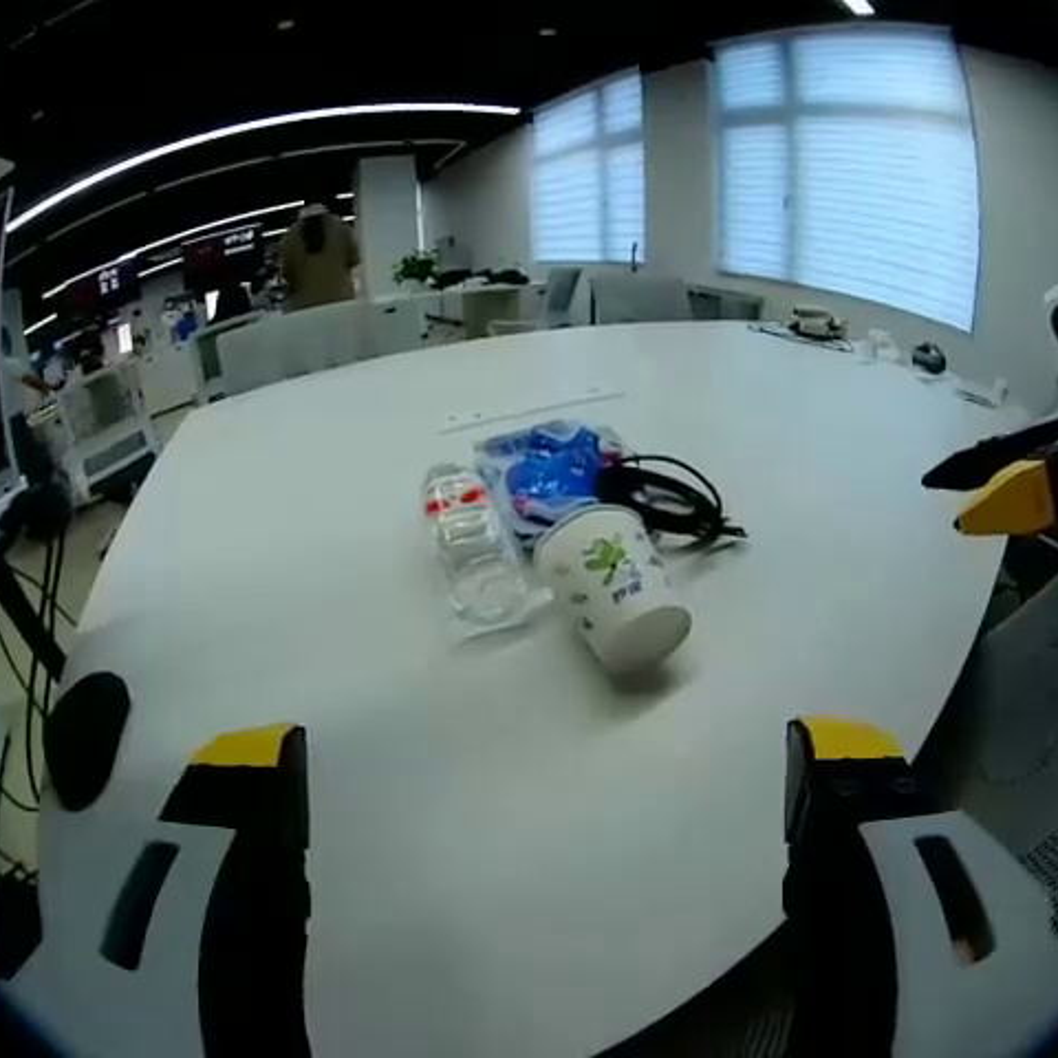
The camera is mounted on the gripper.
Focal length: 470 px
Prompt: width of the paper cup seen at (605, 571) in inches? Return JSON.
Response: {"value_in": 2.3}

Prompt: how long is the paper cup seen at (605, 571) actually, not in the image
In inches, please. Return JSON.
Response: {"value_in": 3.8}

